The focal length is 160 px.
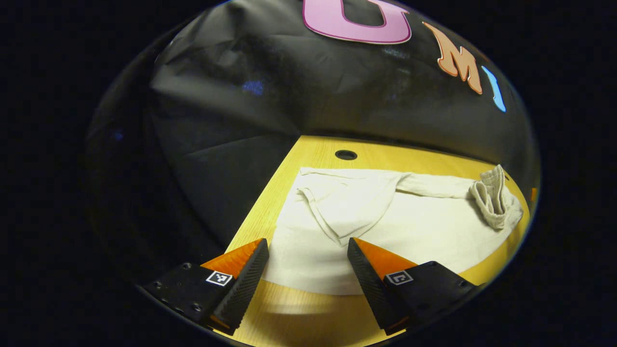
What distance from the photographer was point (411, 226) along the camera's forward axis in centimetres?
16.2

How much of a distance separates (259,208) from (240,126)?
1.037 feet

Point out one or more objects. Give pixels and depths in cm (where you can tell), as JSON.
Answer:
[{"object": "cream cotton trousers", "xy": [385, 226], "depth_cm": 16.9}, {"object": "yellow wooden table", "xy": [308, 308]}]

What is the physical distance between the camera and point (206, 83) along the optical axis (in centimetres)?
28.7

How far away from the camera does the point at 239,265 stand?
3.35 inches

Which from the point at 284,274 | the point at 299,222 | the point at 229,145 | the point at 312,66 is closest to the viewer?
the point at 284,274

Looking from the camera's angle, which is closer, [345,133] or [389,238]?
[389,238]

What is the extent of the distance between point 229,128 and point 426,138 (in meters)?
0.618

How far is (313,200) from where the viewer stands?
0.695 ft

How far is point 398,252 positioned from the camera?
0.439 ft

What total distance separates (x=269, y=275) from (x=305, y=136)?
43.8 cm

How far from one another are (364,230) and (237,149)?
42.6cm

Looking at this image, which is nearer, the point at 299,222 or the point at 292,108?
the point at 299,222

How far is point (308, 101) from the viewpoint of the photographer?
0.375 m

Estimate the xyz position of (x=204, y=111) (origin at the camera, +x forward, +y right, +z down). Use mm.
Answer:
(335, -305, -220)

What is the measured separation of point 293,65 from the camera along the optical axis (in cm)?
29.9

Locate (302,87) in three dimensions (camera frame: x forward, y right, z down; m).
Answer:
(0.346, -0.017, -0.272)

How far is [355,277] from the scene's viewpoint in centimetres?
11.7
